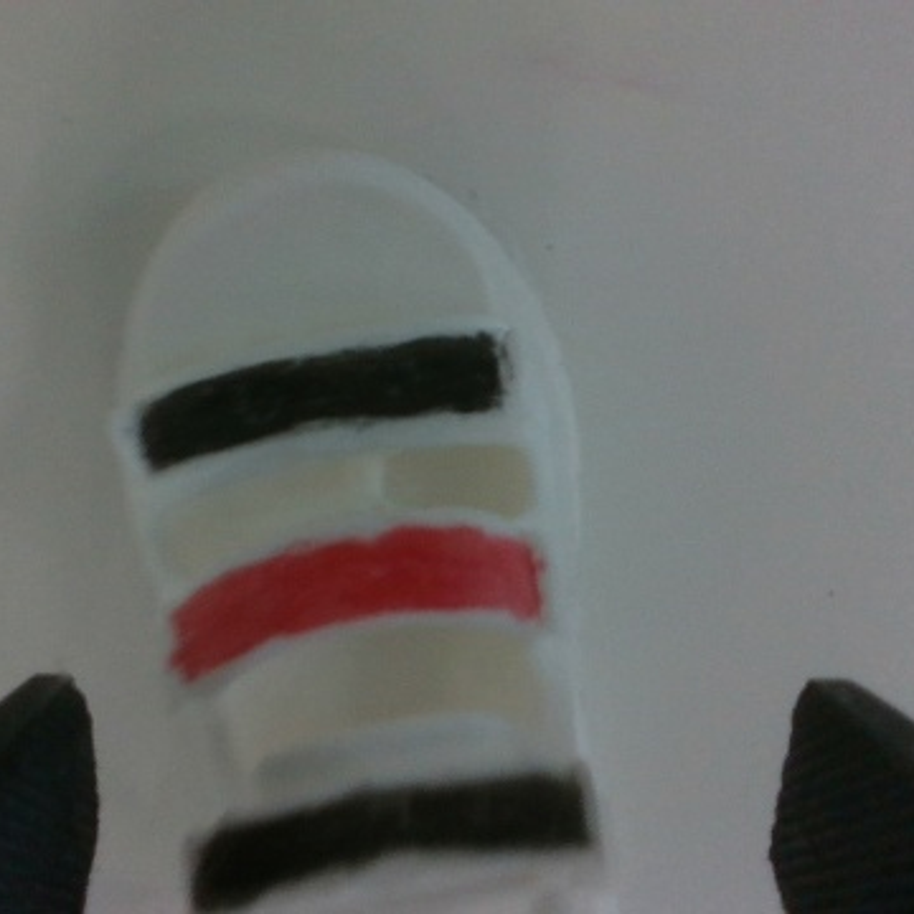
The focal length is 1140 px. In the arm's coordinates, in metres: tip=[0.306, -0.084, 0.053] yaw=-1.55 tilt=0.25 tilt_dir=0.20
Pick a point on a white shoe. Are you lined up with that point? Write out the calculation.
White shoe: at (344, 549)
Spot straight below the gripper: (429, 772)
Offset right in the image ≈ -0.008 m
Offset up in the image ≈ 0.024 m
Image right, in the arm's axes = (cos(yaw), sin(yaw)) = (cos(-1.55), sin(-1.55)) = (0.021, -1.000)
Image up, in the arm's axes = (-sin(yaw), cos(yaw)) = (1.000, 0.021)
Move = offset right × image right + offset up × image up = -0.008 × (0.021, -1.000) + 0.024 × (1.000, 0.021) = (0.024, 0.009) m
New position = tip + move = (0.306, -0.084) + (0.024, 0.009) = (0.330, -0.075) m
Distance to move = √(0.024² + 0.009²) = 0.026 m
Lined up (within 0.02 m)? 0.026 ≥ 0.02, so no
